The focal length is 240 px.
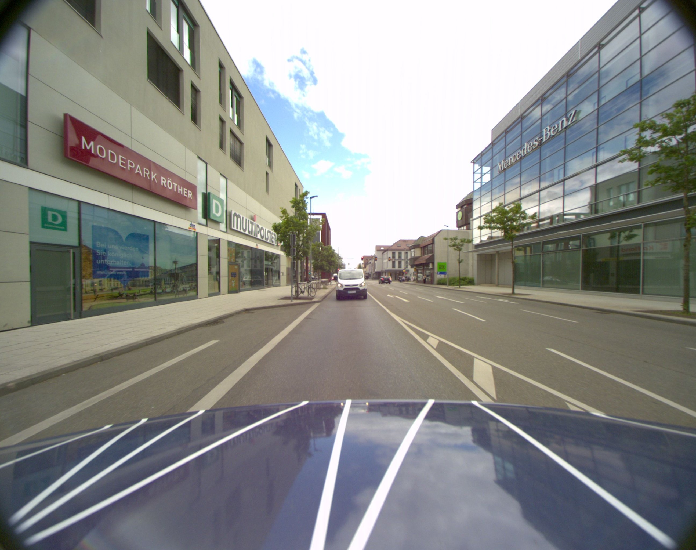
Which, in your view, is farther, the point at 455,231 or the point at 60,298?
the point at 455,231

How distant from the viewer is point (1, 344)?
555 cm

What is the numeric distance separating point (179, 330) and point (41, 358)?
8.84ft

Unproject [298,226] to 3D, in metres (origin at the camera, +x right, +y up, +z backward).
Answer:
(-2.99, 2.97, -14.27)

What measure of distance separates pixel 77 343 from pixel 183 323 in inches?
104

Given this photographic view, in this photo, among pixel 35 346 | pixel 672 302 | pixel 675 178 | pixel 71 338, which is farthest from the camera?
pixel 672 302

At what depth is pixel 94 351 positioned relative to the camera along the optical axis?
5.27 metres

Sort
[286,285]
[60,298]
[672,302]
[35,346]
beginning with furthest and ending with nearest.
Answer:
[286,285]
[672,302]
[60,298]
[35,346]

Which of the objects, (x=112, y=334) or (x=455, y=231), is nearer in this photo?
(x=112, y=334)

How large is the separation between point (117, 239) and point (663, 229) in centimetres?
2577

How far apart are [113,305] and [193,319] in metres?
2.80

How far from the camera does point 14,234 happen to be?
6.11 metres

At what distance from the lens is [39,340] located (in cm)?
586

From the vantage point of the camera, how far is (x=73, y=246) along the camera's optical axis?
746 cm

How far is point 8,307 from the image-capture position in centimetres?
602

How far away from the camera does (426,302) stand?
1397 centimetres

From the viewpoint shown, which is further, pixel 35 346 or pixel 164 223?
pixel 164 223

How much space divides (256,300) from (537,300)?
1680 cm

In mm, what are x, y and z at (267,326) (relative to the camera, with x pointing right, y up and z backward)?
(-2758, -1645, -8216)

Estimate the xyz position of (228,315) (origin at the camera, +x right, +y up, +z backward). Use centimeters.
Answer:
(-490, -154, -991)

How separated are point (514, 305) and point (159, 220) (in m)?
17.9

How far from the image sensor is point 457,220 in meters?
44.8

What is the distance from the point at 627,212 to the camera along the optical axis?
1462cm
